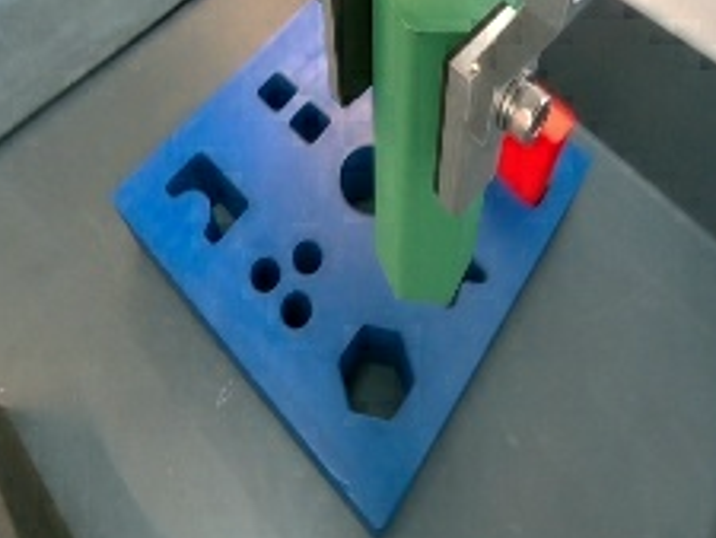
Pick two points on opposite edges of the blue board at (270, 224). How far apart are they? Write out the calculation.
Physical size: about 23.3 cm
Edges: (152, 157), (484, 345)
Apparent size = sqrt((484 - 152)^2 + (345 - 157)^2) = 382 px
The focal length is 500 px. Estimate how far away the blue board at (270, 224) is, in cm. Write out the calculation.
Depth = focal length * physical size / apparent size = 500 * 23.3 / 382 = 30.5 cm
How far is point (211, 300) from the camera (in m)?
0.291
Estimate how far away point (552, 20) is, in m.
0.099
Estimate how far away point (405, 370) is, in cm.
29.8
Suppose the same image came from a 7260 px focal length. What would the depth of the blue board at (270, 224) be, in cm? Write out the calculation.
Depth = focal length * physical size / apparent size = 7260 * 23.3 / 382 = 442.8 cm
